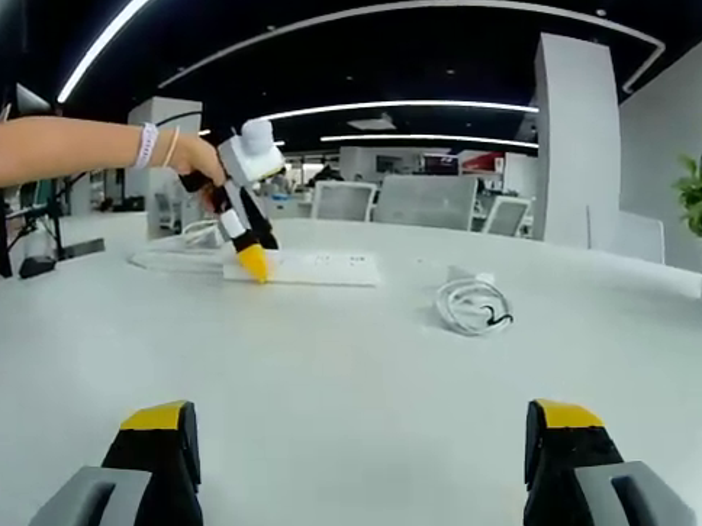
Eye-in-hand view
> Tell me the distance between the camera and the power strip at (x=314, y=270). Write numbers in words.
Thirty-nine centimetres
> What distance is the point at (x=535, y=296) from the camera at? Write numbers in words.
Thirty-seven centimetres
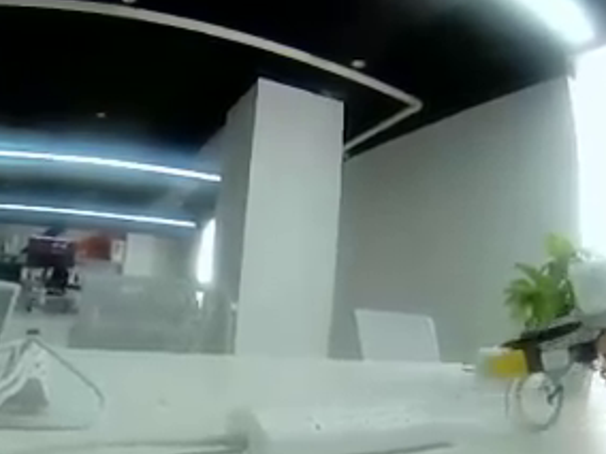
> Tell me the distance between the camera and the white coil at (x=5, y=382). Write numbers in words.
Thirty-two centimetres
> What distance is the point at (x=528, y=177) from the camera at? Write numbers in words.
Two hundred forty-one centimetres
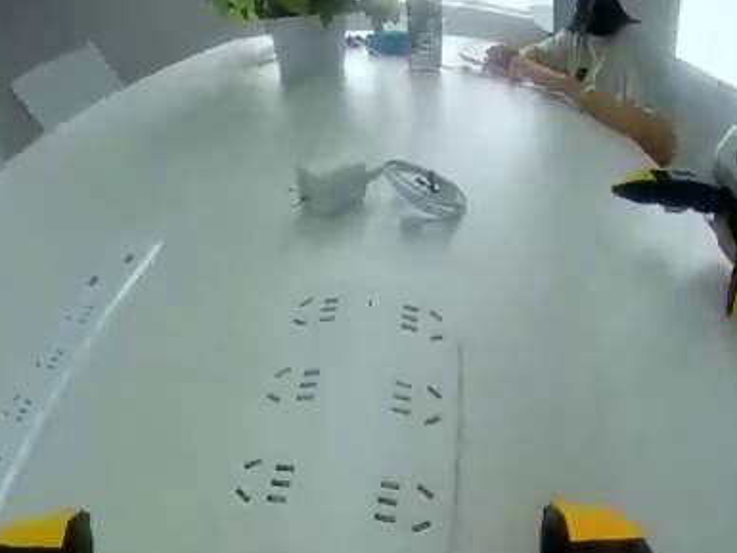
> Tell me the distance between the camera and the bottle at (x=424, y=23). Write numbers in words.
Sixty-nine centimetres
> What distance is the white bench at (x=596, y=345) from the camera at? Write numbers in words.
Twenty-three centimetres
